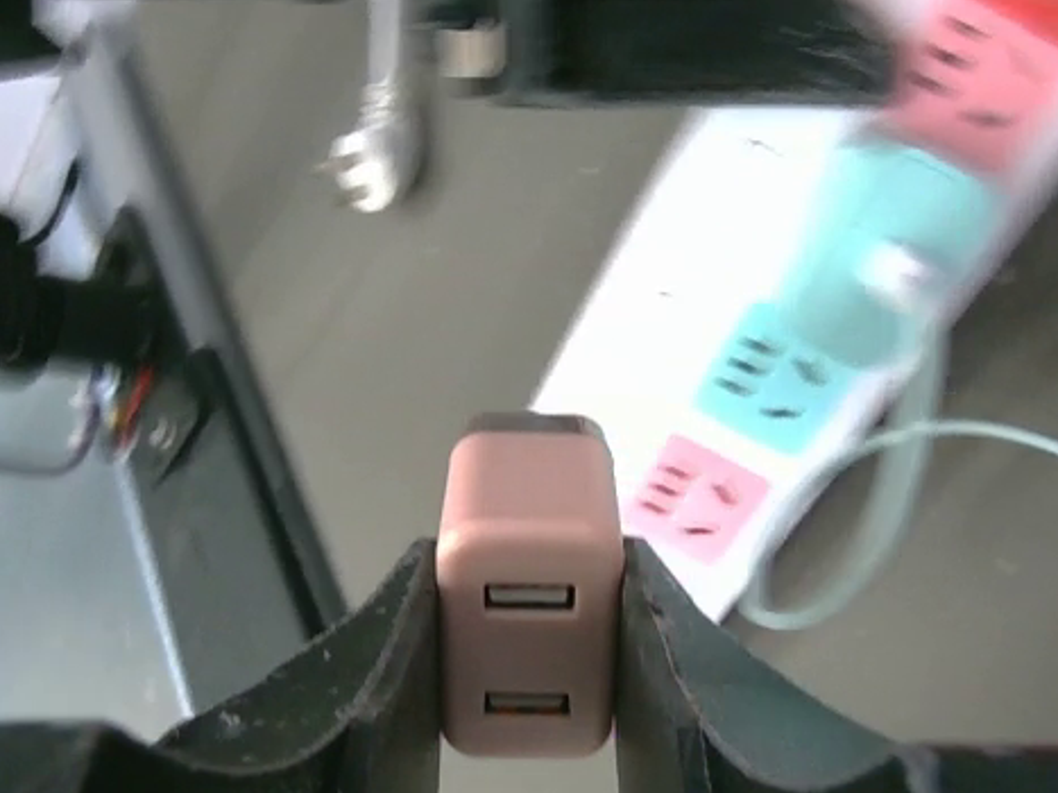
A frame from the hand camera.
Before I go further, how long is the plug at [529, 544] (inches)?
2.1 inches
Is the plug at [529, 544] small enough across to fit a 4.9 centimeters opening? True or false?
true
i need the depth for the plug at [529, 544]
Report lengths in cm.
11.9 centimeters
